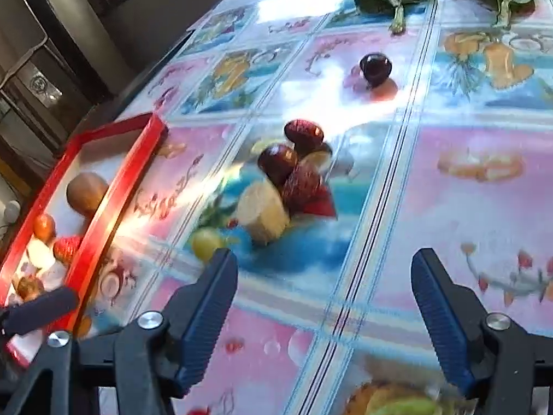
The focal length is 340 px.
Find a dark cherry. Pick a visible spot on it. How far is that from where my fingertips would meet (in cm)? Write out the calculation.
Where the fingertips would meet: at (325, 263), depth ≈ 12.9 cm
Dark cherry: at (278, 159), depth ≈ 21.6 cm
Forward = object depth − fingertip depth = 21.6 − 12.9 = 8.7 cm
Right of the fingertips ≈ -2.9 cm
Down from the fingertips ≈ -4.4 cm
Distance = √(forward² + right² + down²) = √(8.7² + (-2.9)² + (-4.4)²) = 10.2 cm
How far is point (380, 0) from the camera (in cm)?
36.9
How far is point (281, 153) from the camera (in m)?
0.22
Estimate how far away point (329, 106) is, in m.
0.27
